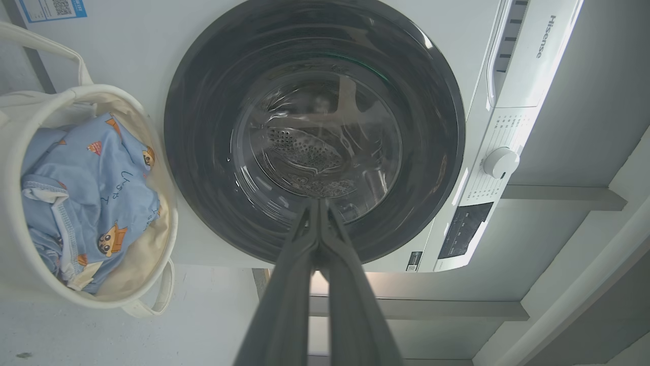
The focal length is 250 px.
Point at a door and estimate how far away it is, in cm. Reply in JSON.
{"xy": [315, 132], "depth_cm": 47.0}
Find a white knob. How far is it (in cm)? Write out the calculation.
Location: (501, 162)
Edges: (491, 176), (509, 149)
Apparent span = sqrt((509 - 491)^2 + (176 - 149)^2) = 32 px
True span ≈ 5.7 cm
Depth = focal length * true span / apparent span = 250 * 5.7 / 32 = 44.5 cm
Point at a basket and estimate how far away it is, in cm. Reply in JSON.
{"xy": [172, 223], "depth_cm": 47.6}
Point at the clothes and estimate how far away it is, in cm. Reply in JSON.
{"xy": [91, 188], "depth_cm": 33.9}
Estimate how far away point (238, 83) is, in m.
0.38
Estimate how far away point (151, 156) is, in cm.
43.6
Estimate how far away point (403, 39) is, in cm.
33.7
